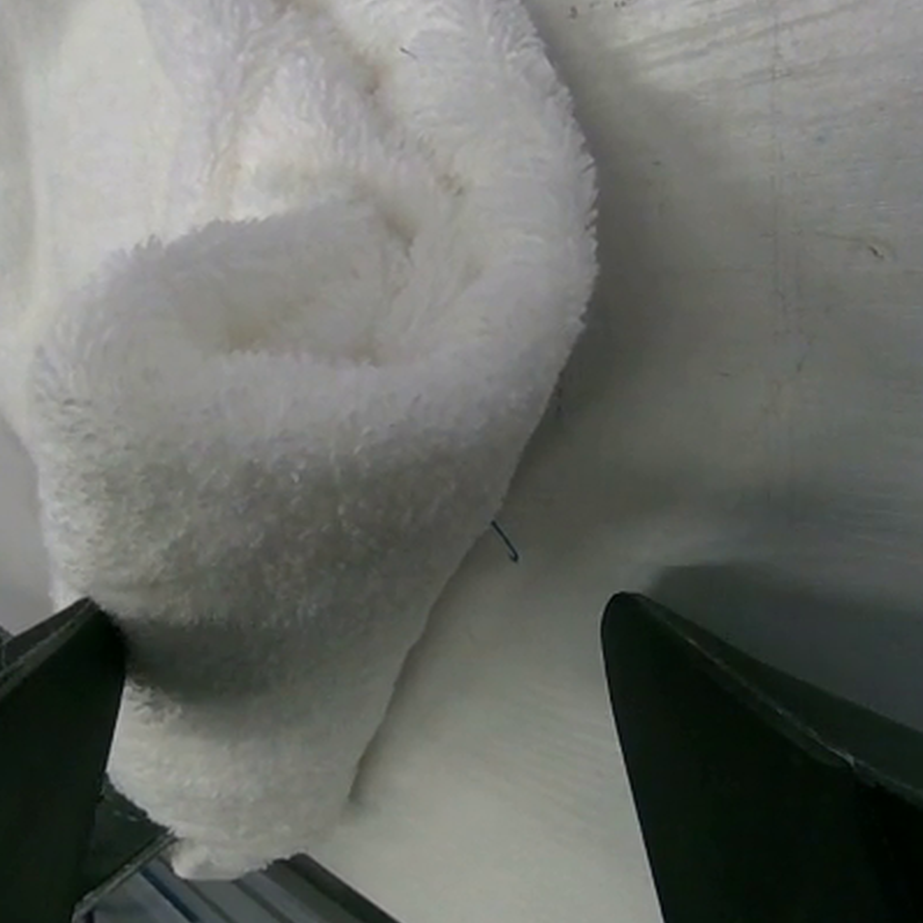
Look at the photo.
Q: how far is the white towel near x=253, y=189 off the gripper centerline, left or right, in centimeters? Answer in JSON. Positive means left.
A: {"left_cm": 1.7}
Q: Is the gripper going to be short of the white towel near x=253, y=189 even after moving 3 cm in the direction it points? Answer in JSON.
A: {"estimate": true}
